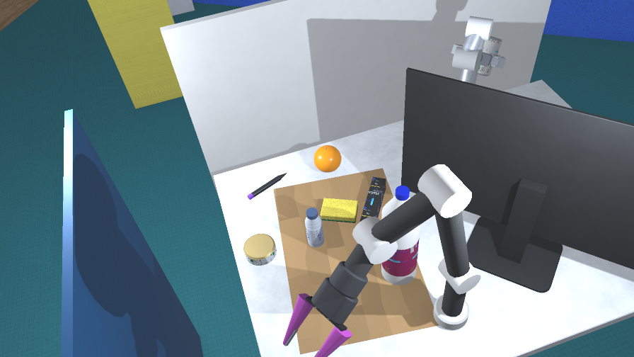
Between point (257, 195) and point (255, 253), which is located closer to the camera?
point (255, 253)

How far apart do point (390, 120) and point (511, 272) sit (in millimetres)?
701

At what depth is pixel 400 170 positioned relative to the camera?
1.576 m

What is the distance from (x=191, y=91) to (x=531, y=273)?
102.0cm

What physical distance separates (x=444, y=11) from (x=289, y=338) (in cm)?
105.6

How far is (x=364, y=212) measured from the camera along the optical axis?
55.93 inches

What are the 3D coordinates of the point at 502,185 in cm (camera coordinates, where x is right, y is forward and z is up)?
(42.5, 119.8, -1.7)

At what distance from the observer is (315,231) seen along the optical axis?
136.0cm

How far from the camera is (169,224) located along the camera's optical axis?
2.721 m

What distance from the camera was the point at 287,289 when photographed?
1.334 meters

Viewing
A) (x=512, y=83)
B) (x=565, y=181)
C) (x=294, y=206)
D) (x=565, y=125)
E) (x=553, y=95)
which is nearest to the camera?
(x=565, y=125)

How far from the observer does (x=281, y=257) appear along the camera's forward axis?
140.2 cm

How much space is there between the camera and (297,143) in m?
1.740

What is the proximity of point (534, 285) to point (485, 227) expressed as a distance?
0.196 meters

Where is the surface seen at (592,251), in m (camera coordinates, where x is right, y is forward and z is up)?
(0.629, 1.195, -0.165)

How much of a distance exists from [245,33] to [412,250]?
28.12 inches

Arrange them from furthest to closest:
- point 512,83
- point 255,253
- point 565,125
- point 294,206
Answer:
point 512,83, point 294,206, point 255,253, point 565,125

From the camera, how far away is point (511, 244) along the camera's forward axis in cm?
128.1

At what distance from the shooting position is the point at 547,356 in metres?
2.089

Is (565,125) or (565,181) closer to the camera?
(565,125)

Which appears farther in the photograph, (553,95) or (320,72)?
(553,95)

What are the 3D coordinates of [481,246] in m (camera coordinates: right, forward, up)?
(0.427, 1.359, -0.175)

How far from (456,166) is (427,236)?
25.6cm
